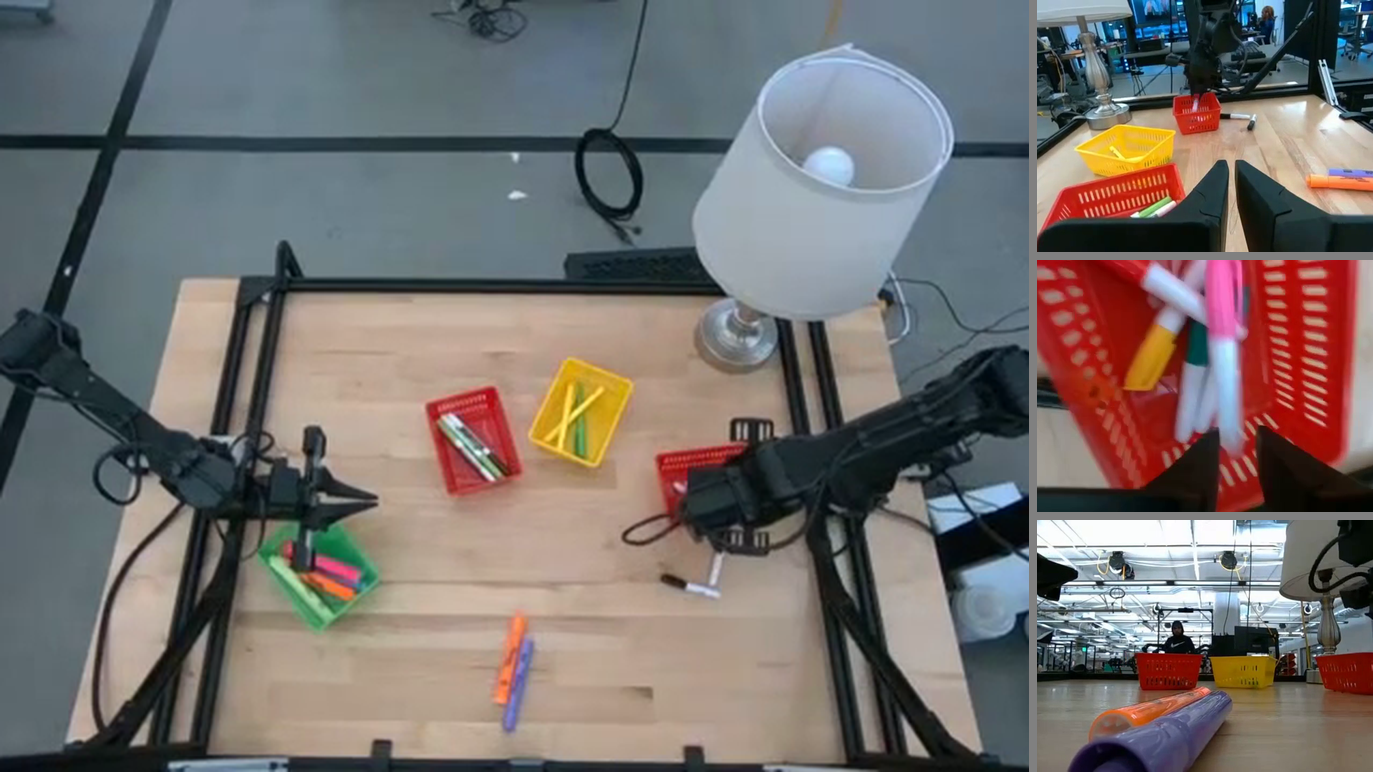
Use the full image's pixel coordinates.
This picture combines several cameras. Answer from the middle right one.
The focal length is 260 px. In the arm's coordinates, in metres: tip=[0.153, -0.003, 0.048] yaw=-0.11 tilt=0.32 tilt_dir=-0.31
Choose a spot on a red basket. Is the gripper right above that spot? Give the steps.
Red basket: at (1303, 367)
Spot straight below the gripper: (1208, 399)
Offset right in the image ≈ 0.045 m
Offset up in the image ≈ 0.019 m
Image right, in the arm's axes = (cos(yaw), sin(yaw)) = (cos(-0.11), sin(-0.11)) = (0.994, -0.110)
Image up, in the arm's axes = (-sin(yaw), cos(yaw)) = (0.110, 0.994)
Move = offset right × image right + offset up × image up = 0.045 × (0.994, -0.110) + 0.019 × (0.110, 0.994) = (0.047, 0.014) m
New position = tip + move = (0.153, -0.003) + (0.047, 0.014) = (0.200, 0.011) m
Distance to move = √(0.047² + 0.014²) = 0.049 m
Lined up (within 0.02 m)? 0.049 ≥ 0.02, so no
